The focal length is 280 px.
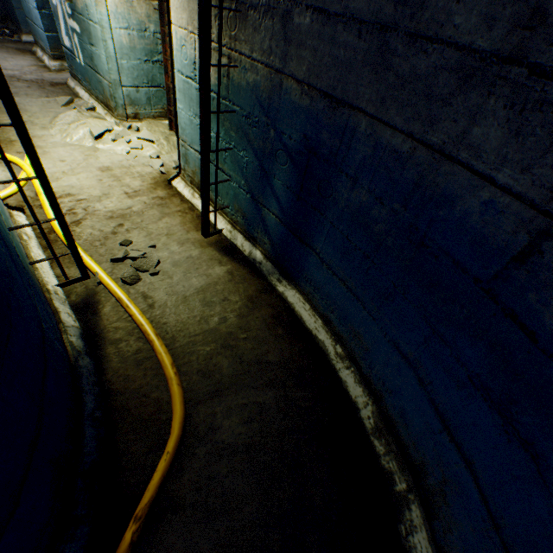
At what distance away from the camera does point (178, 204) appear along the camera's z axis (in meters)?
3.32

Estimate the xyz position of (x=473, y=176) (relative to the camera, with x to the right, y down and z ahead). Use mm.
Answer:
(797, -403, 1116)

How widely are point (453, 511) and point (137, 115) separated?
223 inches

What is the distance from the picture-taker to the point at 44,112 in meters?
4.38

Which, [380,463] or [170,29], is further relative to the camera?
[170,29]

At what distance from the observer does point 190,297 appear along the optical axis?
7.86 feet

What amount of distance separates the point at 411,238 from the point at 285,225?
113cm

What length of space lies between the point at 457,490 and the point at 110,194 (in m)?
3.90

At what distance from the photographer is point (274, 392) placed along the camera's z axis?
6.42 ft

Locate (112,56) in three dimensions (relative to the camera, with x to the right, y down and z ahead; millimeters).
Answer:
(-2226, -2990, 3760)

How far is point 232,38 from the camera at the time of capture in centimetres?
201

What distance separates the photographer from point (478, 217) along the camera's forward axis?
3.70 feet

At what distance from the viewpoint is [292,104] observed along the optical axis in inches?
72.3

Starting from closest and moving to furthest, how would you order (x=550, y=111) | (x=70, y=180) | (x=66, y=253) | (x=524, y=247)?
(x=550, y=111) → (x=524, y=247) → (x=66, y=253) → (x=70, y=180)

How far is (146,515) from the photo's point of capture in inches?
53.6

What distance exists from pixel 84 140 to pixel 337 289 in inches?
165

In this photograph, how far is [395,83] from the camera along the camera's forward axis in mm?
1300

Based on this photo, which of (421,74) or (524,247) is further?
(421,74)

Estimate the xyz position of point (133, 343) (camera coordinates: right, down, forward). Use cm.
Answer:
(-105, 49, 202)

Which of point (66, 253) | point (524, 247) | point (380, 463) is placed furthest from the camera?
point (66, 253)

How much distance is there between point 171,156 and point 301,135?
9.72ft

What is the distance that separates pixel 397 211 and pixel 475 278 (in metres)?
0.51

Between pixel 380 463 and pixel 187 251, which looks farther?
pixel 187 251
